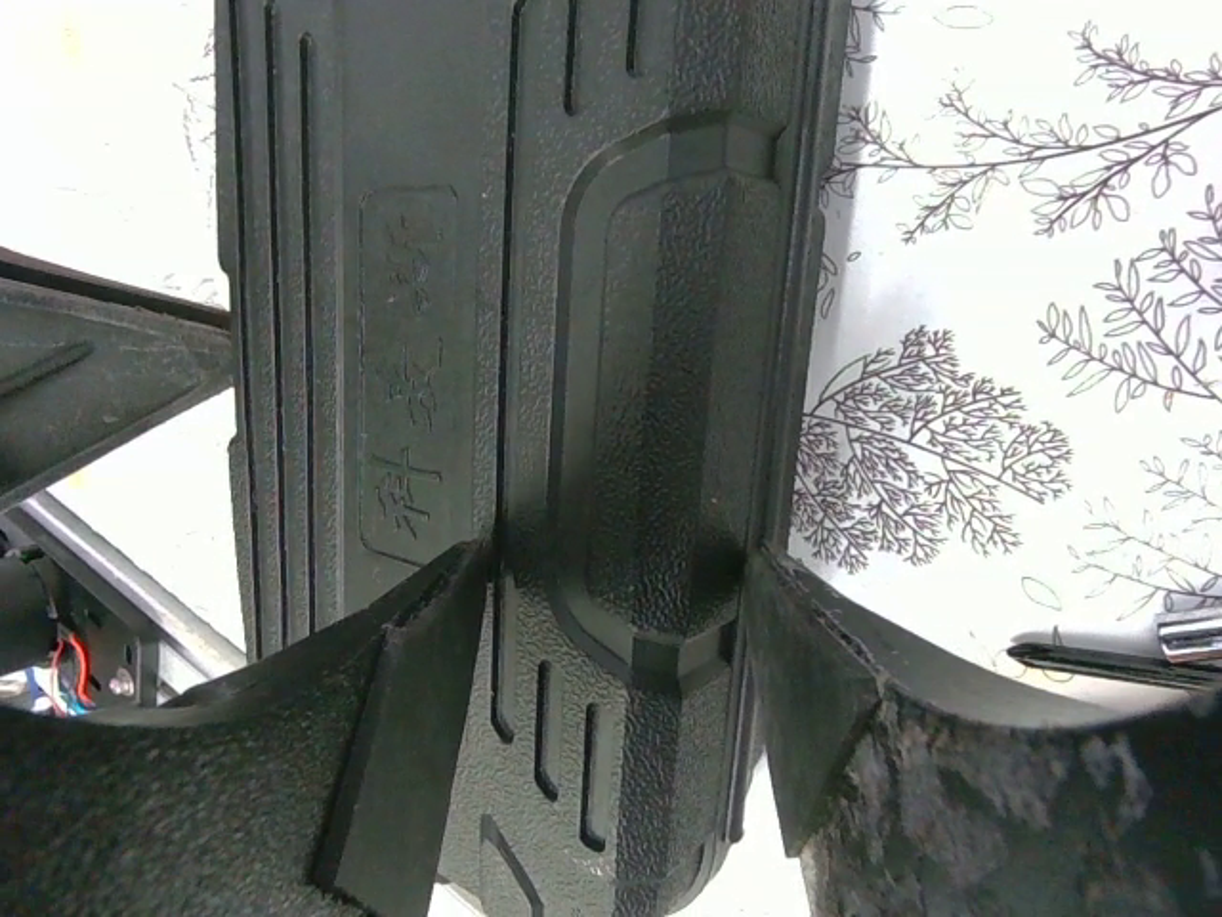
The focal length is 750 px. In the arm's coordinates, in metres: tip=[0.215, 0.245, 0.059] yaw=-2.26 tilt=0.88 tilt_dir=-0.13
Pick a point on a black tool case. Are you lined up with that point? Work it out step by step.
Black tool case: at (524, 230)
Spot straight below the gripper: (614, 560)
Offset right in the picture ~ -0.010 m
Offset up in the picture ~ 0.062 m
Picture right, in the arm's axes = (cos(yaw), sin(yaw)) = (cos(-2.26), sin(-2.26)) = (-0.636, -0.772)
Picture up, in the arm's axes = (-sin(yaw), cos(yaw)) = (0.772, -0.636)
Move = offset right * picture right + offset up * picture up = -0.010 * (-0.636, -0.772) + 0.062 * (0.772, -0.636) = (0.054, -0.032) m
Target = tip + move = (0.215, 0.245) + (0.054, -0.032) = (0.269, 0.213) m
Length of the move = sqrt(0.054**2 + (-0.032)**2) = 0.063 m
Lined up (within 0.02 m)? 0.063 >= 0.02, so no
